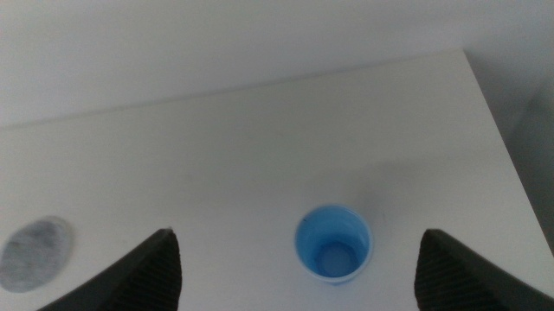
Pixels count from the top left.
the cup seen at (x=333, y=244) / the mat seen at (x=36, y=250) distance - 36 centimetres
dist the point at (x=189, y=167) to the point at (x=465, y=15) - 40 centimetres
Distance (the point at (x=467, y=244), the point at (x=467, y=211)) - 4 centimetres
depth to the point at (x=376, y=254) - 41 centimetres
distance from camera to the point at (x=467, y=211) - 42 centimetres
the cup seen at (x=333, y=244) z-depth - 42 centimetres
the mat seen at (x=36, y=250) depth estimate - 48 centimetres
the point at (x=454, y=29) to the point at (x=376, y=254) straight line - 31 centimetres
